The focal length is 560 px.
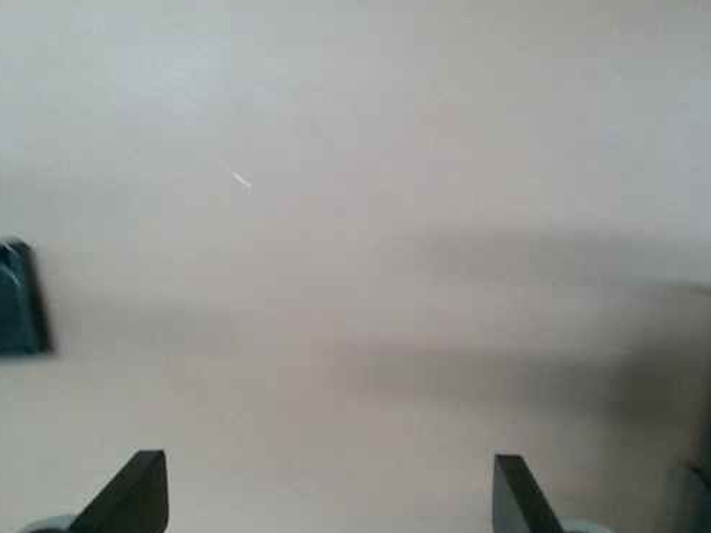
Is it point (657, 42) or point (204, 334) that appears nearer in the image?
point (657, 42)

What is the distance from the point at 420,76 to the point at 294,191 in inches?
4.21

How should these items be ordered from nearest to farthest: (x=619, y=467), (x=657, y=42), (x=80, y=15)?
(x=657, y=42), (x=80, y=15), (x=619, y=467)

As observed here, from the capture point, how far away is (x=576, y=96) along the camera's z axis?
333 mm

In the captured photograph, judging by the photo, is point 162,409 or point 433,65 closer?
point 433,65

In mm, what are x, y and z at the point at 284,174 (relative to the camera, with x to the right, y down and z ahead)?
(-46, -60, 360)

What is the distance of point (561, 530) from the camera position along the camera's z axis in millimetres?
116

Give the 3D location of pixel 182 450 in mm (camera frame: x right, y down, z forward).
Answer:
(-126, 135, 407)

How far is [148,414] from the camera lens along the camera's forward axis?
1.326 ft

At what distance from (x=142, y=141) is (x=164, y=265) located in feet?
0.274

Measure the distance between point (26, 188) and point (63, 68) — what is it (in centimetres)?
8.5

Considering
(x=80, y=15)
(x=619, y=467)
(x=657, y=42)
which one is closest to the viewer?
(x=657, y=42)

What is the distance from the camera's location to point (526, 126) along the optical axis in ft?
1.113

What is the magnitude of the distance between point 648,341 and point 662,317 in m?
0.018

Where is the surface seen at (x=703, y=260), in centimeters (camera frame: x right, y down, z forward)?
(22.1, -0.4, 34.4)

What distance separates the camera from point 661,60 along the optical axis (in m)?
0.324

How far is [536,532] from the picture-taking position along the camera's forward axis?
0.114m

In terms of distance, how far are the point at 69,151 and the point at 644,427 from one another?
429mm

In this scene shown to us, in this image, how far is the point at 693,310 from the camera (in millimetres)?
351

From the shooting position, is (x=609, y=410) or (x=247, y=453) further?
(x=247, y=453)

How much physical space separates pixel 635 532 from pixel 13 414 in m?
0.461

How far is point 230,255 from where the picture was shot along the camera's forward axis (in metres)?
0.374

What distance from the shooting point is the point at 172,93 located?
0.357 m
